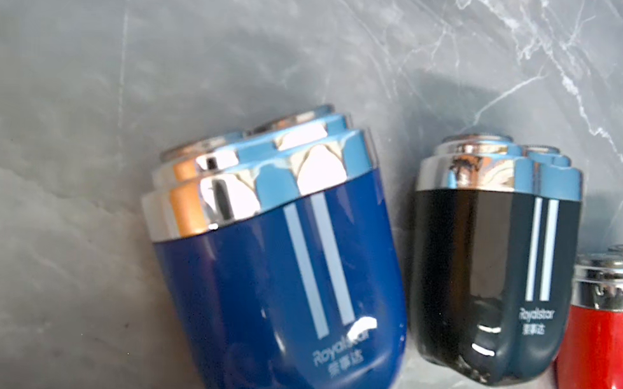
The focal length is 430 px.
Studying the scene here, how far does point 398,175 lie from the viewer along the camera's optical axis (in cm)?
14.5

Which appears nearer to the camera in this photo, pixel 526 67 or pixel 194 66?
pixel 194 66

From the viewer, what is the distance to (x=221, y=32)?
0.12m

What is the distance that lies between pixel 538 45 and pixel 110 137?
166mm

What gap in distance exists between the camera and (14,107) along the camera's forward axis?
9.3 centimetres

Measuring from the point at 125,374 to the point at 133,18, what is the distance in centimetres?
8.1

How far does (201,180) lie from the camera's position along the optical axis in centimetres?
8.3

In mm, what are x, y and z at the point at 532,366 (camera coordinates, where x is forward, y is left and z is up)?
(129, -67, -50)

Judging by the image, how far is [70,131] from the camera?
9.8 centimetres

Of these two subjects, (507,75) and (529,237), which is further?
(507,75)

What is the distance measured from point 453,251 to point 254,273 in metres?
0.07

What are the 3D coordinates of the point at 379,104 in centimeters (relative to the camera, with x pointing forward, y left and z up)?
(14.2, -2.1, 2.6)

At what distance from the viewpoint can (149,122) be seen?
10.7 cm

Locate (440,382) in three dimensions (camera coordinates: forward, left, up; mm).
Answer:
(151, -46, -64)

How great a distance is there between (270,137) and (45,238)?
0.182 feet

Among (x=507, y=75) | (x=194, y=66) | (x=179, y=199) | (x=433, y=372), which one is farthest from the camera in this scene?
(x=507, y=75)

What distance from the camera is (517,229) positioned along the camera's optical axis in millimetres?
122

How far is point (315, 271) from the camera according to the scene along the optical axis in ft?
0.29

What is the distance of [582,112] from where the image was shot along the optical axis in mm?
198

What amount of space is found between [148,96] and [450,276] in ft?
0.31

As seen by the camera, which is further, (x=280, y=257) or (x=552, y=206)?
(x=552, y=206)

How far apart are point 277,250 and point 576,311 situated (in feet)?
0.46

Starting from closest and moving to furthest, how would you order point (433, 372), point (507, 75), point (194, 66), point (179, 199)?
point (179, 199), point (194, 66), point (433, 372), point (507, 75)
